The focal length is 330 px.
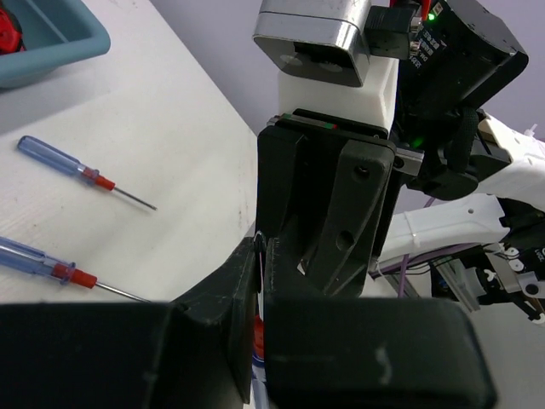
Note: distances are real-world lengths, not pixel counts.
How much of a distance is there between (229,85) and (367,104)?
0.614 m

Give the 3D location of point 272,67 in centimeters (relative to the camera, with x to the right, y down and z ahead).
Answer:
(-0.4, -28.6, 67.1)

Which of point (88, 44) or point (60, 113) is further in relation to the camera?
point (60, 113)

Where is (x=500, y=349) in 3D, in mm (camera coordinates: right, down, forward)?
(970, 606, 1415)

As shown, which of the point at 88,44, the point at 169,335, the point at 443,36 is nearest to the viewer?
the point at 169,335

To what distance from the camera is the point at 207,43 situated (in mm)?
680

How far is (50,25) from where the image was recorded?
384mm

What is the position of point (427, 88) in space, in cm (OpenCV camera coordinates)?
(8.9, -7.0, 19.2)

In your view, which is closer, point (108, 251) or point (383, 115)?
point (383, 115)

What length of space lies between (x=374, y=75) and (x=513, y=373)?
5.638 feet

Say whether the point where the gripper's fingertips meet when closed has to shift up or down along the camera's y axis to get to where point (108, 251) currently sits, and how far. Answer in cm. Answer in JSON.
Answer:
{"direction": "down", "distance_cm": 3.3}

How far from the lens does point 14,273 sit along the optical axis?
0.303 m

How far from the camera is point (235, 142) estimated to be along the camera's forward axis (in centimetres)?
65.6

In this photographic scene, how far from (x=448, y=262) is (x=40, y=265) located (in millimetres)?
1304

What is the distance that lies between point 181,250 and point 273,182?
320mm

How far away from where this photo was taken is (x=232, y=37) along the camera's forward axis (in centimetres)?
66.2

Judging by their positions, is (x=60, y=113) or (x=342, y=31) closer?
(x=342, y=31)

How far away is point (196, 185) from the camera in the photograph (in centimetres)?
52.6

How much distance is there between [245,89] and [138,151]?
321mm

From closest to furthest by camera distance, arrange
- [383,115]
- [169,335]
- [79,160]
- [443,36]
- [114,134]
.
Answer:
[169,335], [383,115], [443,36], [79,160], [114,134]

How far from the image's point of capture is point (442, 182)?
24.8 centimetres

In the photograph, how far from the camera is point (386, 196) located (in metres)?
0.176

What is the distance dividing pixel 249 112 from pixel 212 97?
0.319 ft

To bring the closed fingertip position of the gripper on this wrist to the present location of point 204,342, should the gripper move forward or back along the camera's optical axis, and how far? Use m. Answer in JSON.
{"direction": "back", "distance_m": 0.102}

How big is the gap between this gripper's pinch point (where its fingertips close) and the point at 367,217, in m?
0.050

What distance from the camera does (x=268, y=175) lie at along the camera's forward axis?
168 millimetres

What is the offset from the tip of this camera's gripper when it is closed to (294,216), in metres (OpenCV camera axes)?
(0.016, -0.013, 0.031)
